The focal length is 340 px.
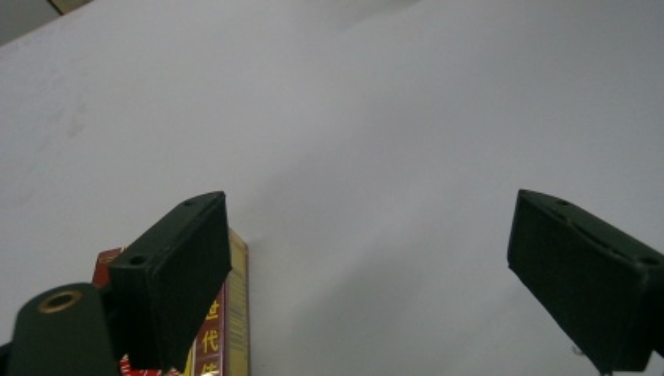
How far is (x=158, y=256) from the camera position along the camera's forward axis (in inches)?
2.54

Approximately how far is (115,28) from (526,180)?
1.136ft

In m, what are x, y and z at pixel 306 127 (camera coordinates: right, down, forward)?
(-0.015, -0.035, 0.196)

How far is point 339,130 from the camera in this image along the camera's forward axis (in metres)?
0.19

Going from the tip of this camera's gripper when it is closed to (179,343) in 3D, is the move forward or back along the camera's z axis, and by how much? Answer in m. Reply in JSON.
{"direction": "back", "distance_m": 0.044}

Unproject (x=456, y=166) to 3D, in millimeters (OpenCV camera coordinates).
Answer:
(60, -10, 165)

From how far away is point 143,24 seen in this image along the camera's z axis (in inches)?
11.62

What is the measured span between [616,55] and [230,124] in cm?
22.0

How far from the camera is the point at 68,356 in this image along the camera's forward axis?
4.8 centimetres

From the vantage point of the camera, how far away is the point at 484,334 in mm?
125

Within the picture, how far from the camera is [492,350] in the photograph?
0.401 feet

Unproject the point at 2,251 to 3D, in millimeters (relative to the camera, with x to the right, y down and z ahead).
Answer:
(-185, 35, 189)

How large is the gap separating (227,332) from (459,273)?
0.09 metres

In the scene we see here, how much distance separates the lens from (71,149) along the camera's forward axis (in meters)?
0.23

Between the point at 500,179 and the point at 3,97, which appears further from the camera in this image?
the point at 3,97

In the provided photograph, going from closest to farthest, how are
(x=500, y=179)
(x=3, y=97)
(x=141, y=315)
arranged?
(x=141, y=315)
(x=500, y=179)
(x=3, y=97)

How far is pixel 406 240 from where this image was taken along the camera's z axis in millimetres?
150

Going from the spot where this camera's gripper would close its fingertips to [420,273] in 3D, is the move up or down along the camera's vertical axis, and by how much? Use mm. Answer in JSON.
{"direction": "down", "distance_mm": 28}

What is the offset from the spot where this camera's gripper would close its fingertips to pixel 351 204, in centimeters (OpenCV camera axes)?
(0.0, 0.0, 5.1)

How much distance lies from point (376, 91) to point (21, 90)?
29.0cm

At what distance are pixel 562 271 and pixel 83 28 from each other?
1.315 feet

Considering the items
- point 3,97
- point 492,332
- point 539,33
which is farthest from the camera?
point 3,97

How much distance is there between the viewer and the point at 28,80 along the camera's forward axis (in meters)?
0.28

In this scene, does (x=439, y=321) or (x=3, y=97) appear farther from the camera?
(x=3, y=97)

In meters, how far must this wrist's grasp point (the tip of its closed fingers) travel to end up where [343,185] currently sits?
0.06

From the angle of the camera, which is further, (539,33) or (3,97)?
(3,97)

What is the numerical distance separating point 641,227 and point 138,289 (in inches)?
6.87
